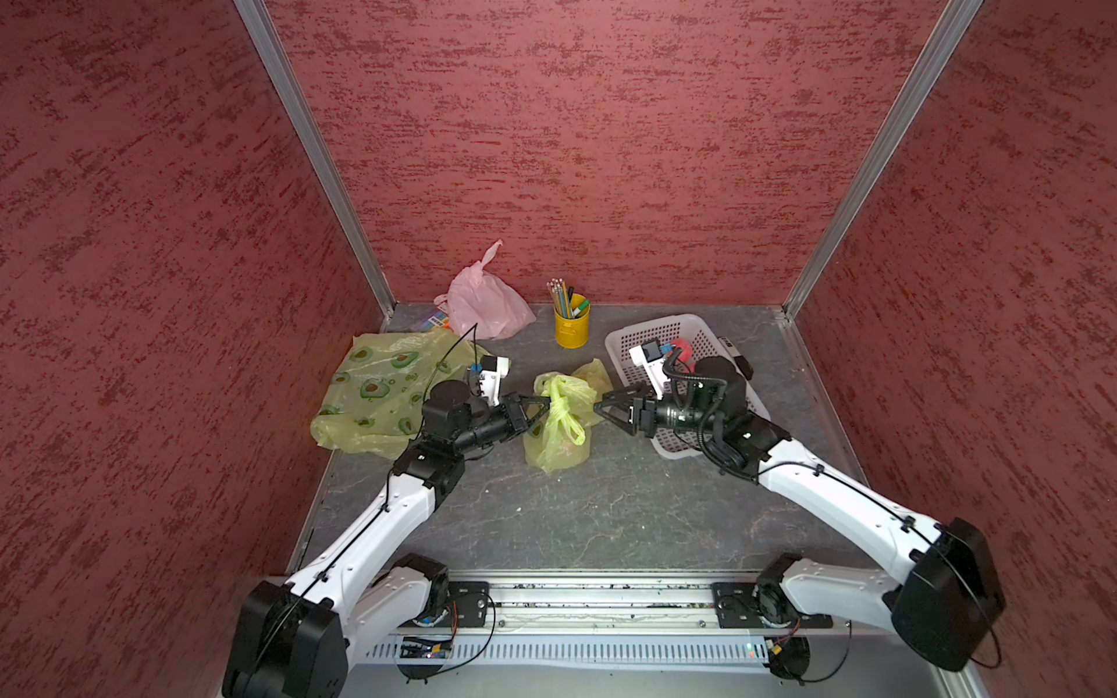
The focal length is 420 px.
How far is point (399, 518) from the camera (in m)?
0.52
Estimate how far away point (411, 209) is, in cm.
102.3
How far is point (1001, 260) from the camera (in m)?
0.66
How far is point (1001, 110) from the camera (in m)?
0.67
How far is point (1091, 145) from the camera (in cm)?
55.0
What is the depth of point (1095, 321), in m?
0.54
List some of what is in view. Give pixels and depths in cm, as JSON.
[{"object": "pencils in cup", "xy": [562, 295], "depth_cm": 104.0}]
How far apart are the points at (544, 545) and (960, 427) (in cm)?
77.7
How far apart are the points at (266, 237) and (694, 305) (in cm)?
103.5
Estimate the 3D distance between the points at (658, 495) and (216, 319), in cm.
85.6
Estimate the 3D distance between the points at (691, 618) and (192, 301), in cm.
95.4
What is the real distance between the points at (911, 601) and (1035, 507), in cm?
38.4
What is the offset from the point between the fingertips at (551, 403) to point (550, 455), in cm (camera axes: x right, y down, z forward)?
-0.2, 9.8, 1.9
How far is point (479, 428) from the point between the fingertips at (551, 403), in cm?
14.5
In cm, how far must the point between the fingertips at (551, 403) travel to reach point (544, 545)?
29.7
